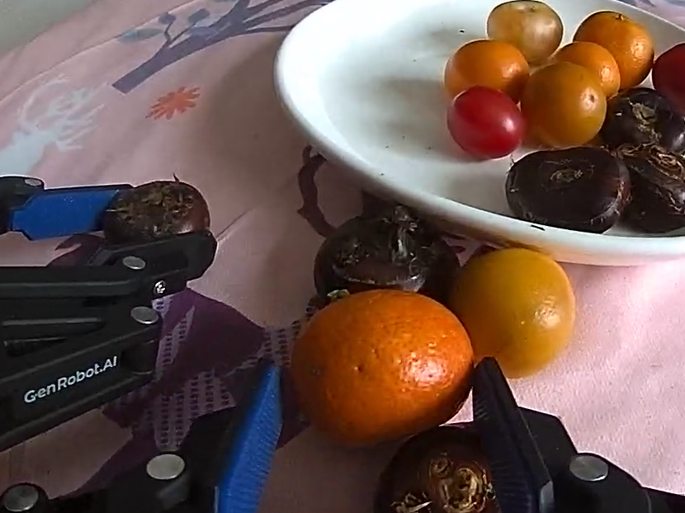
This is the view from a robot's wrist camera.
Exceeds 1.9 centimeters in width: the orange at [383, 364]?
Yes.
Which is closer: the dark chestnut at [575, 189], the orange at [383, 364]?
The orange.
